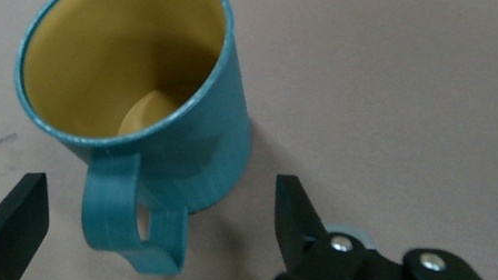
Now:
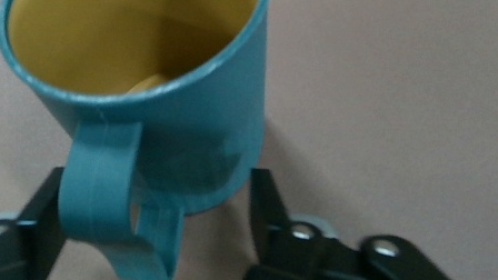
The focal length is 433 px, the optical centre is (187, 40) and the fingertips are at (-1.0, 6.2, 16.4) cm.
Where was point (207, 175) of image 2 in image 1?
[202, 179]
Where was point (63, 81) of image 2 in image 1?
[74, 113]
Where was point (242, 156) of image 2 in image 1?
[232, 160]
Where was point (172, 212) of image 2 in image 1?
[178, 213]
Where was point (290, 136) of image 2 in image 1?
[274, 135]
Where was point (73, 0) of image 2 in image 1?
[74, 44]
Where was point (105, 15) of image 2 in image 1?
[102, 49]
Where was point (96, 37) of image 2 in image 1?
[97, 68]
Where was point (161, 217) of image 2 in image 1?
[168, 218]
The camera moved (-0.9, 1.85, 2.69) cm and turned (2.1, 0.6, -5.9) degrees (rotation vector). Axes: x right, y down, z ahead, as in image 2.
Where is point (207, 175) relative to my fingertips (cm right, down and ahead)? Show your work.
In image 1: (202, 179)
Lens distortion: small
Corrected for the turn = (202, 179) rotated by (-2.1, -0.6, 5.9) degrees = (182, 197)
Parallax in x = 182 - 207 = -25 px
Pixels from centre = 182 - 187 = -5 px
Depth = (focal length * move right - pixels from centre * move ahead) / parallax = (433 * (-0.9) - (-5) * 2.69) / (-25) = (-389.7 - (-13.45)) / (-25) = -376.25 / (-25) = 15.1 cm
Right of the camera = (x - centre x) * depth / focal length = (207 - 187) * 15.1 / 433 = 0.7 cm
Down from the camera = (y - centre y) * depth / focal length = (175 - 40) * 15.1 / 433 = 4.7 cm
Offset = (right, down, depth) - fingertips = (0.7, 4.7, 15.1) - (-1.0, 6.2, 16.4) = (1.7, -1.5, -1.3) cm
If I closed now, would that point be between the fingertips? maybe
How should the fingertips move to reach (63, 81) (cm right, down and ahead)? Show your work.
In image 1: (74, 113)
Lens distortion: small
Corrected for the turn = (74, 113) rotated by (-2.1, -0.6, 5.9) degrees = (61, 117)
Parallax in y = 117 - 81 = 36 px
Pixels from centre = 117 - 40 = 77 px
Depth = (focal length * move down - pixels from centre * move ahead) / parallax = (433 * 1.85 - 77 * 2.69) / 36 = (801.05 - 207.13) / 36 = 593.92 / 36 = 16.5 cm
Right of the camera = (x - centre x) * depth / focal length = (63 - 187) * 16.5 / 433 = -4.7 cm
Down from the camera = (y - centre y) * depth / focal length = (81 - 40) * 16.5 / 433 = 1.6 cm
Offset = (right, down, depth) - fingertips = (-4.7, 1.6, 16.5) - (-1.0, 6.2, 16.4) = (-3.7, -4.6, 0.1) cm
If I closed now, would that point be between the fingertips? no
